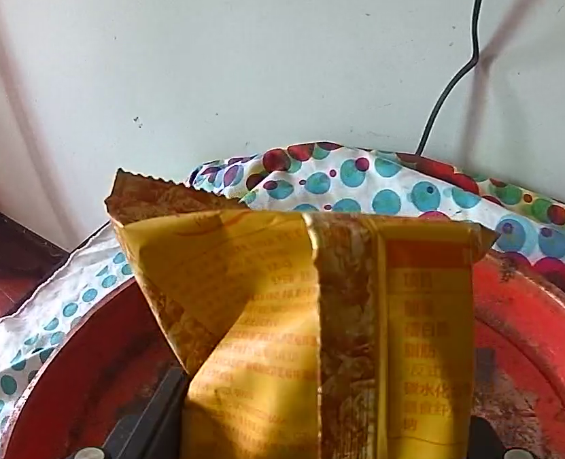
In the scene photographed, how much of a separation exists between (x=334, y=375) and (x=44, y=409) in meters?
0.20

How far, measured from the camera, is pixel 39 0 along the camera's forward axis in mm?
586

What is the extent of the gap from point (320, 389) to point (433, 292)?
0.03 meters

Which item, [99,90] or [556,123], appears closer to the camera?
[556,123]

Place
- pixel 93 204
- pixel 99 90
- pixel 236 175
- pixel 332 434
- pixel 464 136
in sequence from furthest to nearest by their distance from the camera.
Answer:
pixel 93 204 → pixel 99 90 → pixel 236 175 → pixel 464 136 → pixel 332 434

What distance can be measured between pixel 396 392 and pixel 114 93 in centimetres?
66.6

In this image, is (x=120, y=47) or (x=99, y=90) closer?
(x=120, y=47)

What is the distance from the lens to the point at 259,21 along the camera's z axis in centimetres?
40.7

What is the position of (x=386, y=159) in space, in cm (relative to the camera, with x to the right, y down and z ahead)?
(8.8, -6.1, 34.9)

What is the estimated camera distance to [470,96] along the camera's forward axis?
333 millimetres

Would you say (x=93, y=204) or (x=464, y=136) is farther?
(x=93, y=204)

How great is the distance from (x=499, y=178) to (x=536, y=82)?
104 millimetres

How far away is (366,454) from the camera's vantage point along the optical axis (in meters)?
0.07

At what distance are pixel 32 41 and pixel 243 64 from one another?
0.55 metres

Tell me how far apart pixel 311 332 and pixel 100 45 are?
25.65 inches

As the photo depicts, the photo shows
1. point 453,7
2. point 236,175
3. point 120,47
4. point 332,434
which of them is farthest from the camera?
point 120,47

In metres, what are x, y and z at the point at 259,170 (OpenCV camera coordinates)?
(-0.023, -0.057, 0.404)

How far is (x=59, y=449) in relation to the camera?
19.2 centimetres

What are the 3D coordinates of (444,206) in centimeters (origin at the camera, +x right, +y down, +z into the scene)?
(12.7, -2.0, 31.1)

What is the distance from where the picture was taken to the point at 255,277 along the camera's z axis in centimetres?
9.1

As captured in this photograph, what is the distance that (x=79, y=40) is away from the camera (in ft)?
1.93

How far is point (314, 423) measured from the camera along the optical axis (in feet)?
0.25

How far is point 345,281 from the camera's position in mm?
79
